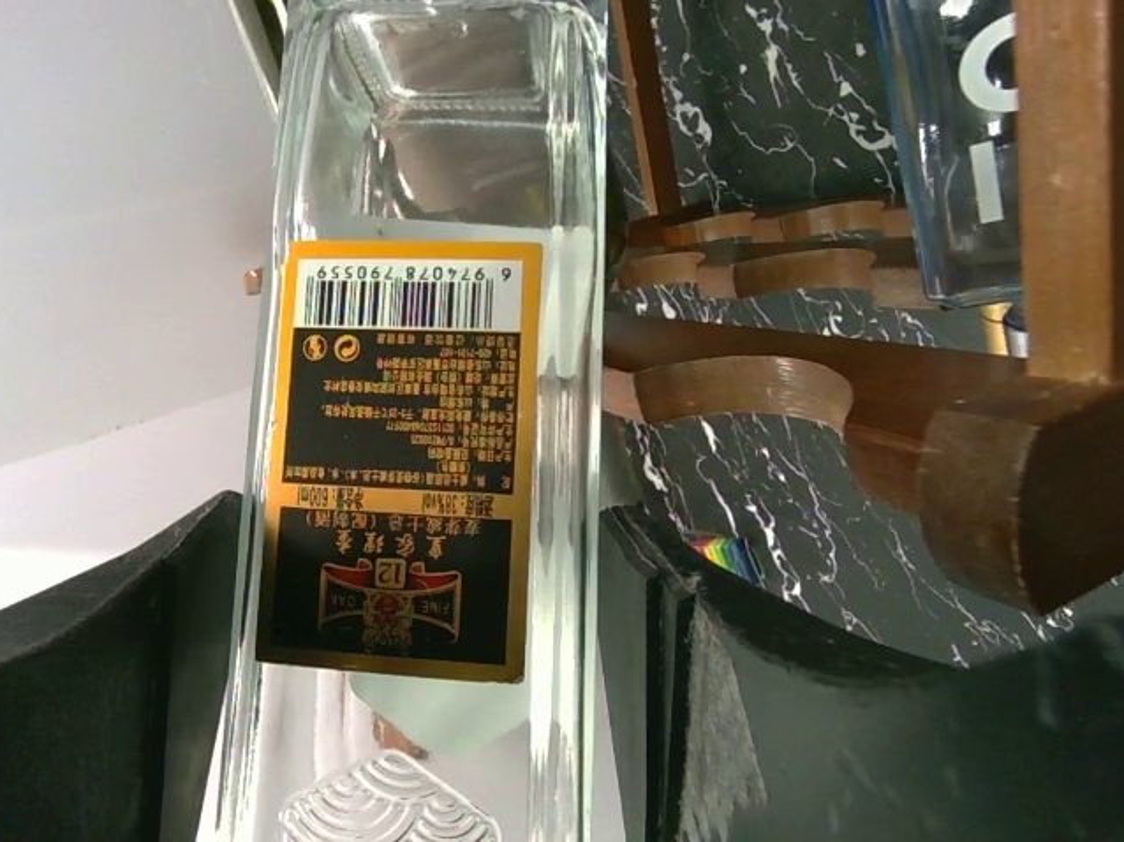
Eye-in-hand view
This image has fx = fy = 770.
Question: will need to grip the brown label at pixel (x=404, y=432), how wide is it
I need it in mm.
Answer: approx. 42 millimeters

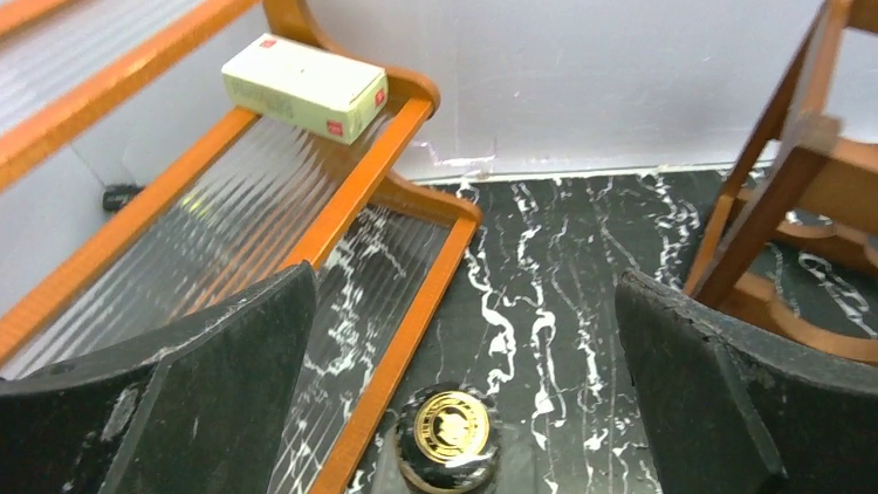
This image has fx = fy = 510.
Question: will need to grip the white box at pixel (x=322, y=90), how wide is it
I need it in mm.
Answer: approx. 63 millimeters

